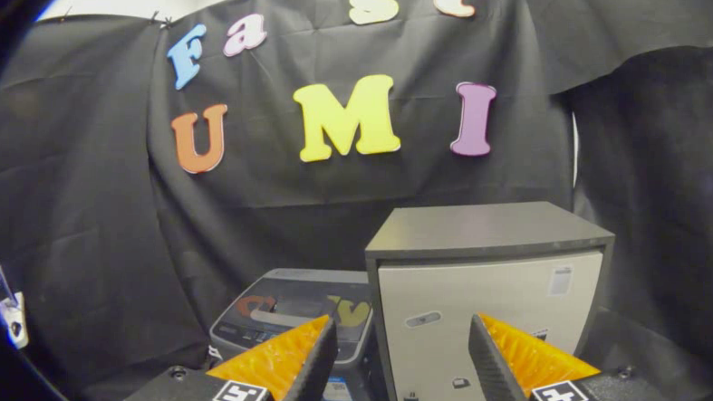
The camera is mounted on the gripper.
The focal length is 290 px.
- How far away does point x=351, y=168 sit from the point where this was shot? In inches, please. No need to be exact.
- 40in.
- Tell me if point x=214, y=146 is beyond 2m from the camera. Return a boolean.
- False
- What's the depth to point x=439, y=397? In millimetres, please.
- 435mm.
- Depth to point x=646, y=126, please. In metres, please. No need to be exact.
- 0.40m.
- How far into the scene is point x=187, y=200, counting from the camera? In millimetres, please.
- 1148mm.
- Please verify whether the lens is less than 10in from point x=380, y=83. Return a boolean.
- False
